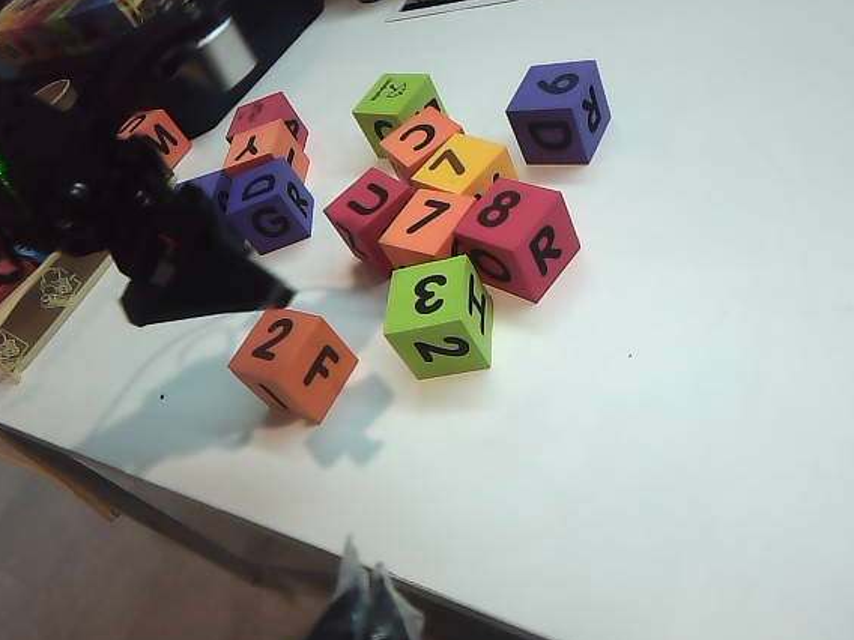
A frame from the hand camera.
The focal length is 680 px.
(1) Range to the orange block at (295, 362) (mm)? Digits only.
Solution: 413
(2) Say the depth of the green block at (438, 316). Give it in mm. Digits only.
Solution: 385
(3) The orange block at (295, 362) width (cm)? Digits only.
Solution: 7.0
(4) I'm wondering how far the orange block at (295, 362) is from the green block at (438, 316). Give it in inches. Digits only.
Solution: 3.7
